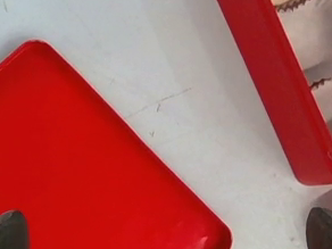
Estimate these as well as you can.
Q: i need the depth for the red lid near 27,192
(Unit: centimetres)
A: 32.7 centimetres.
Q: What is the distance between the camera and the spot at 254,6, in centimetres?
A: 32.8 centimetres.
Q: Give me the depth of the spot at 15,85. (Unit: centimetres)
A: 33.7 centimetres.
